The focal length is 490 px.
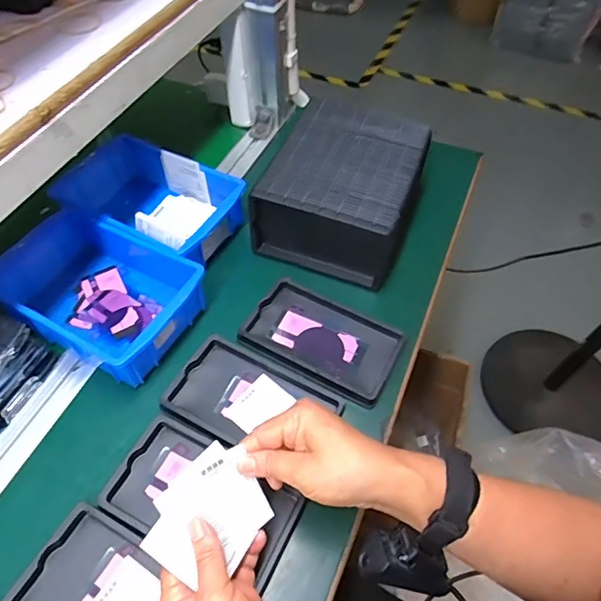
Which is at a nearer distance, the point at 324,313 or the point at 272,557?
the point at 272,557

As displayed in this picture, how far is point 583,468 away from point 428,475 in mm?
870

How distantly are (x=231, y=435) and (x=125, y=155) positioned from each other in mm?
398

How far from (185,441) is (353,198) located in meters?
0.300

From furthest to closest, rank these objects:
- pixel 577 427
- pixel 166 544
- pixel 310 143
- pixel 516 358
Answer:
pixel 516 358 → pixel 577 427 → pixel 310 143 → pixel 166 544

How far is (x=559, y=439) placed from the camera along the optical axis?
107.7 centimetres

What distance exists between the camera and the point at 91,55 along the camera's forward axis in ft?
1.412

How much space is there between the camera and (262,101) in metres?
0.716

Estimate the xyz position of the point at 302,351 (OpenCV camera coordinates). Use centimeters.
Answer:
(0.2, 5.4, 52.1)

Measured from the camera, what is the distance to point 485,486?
14.28 inches

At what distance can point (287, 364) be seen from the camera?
1.679 feet

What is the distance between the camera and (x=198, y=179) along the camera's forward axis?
0.603m

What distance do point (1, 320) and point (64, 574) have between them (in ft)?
0.803

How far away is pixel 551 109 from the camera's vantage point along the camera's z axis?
1895mm

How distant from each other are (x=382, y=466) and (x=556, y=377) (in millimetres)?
1079

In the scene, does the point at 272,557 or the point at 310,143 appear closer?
the point at 272,557

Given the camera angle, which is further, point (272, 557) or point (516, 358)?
point (516, 358)

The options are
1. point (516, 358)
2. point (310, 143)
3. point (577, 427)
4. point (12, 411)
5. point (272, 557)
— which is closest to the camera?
point (272, 557)

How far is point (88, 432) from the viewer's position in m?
0.474

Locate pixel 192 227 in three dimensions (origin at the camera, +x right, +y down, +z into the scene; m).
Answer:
(-0.134, -0.091, 0.607)

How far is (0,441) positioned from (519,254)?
188.2 cm

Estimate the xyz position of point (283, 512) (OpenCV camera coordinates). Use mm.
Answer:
(-14, 173, 402)

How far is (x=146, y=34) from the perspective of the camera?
1.533 ft
